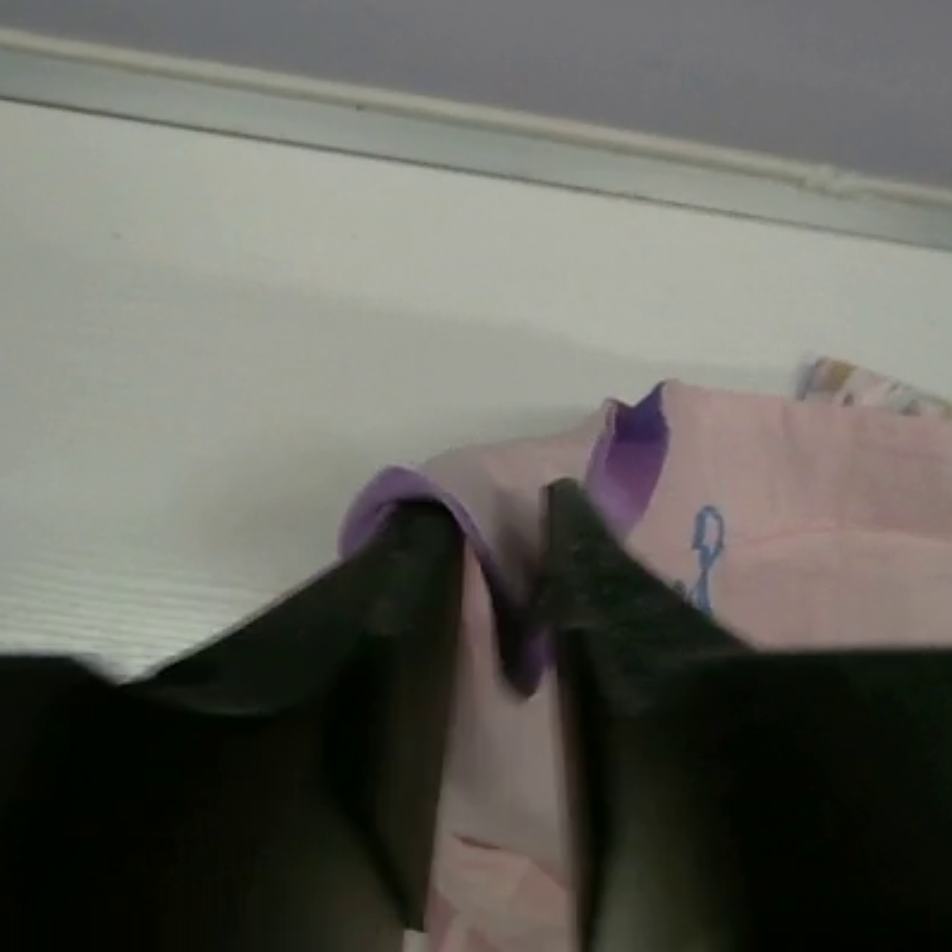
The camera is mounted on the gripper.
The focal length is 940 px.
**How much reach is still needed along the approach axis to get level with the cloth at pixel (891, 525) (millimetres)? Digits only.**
105

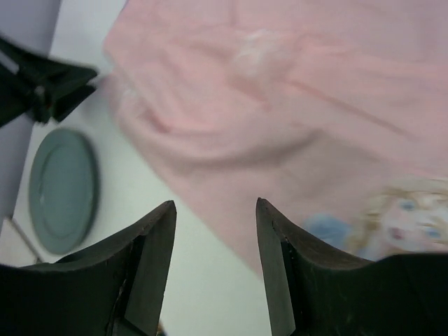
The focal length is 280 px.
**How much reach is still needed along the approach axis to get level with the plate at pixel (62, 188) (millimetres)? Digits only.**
208

